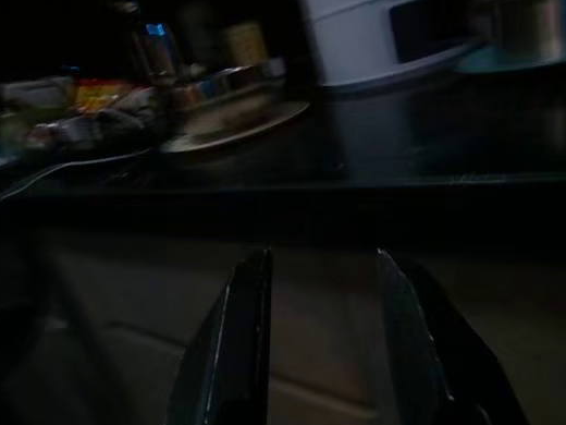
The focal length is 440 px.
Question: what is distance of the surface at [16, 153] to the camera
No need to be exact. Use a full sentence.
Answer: From the lens, the surface at [16, 153] is about 0.83 m away.

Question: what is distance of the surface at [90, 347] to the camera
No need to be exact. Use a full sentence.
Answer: From the lens, the surface at [90, 347] is about 0.85 m away.

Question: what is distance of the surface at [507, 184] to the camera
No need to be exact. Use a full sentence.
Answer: From the lens, the surface at [507, 184] is about 0.21 m away.

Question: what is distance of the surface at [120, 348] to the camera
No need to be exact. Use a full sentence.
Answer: From the lens, the surface at [120, 348] is about 0.78 m away.

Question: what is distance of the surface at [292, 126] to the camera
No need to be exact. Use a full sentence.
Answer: From the lens, the surface at [292, 126] is about 0.52 m away.

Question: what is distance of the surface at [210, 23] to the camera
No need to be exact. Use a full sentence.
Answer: From the lens, the surface at [210, 23] is about 0.92 m away.

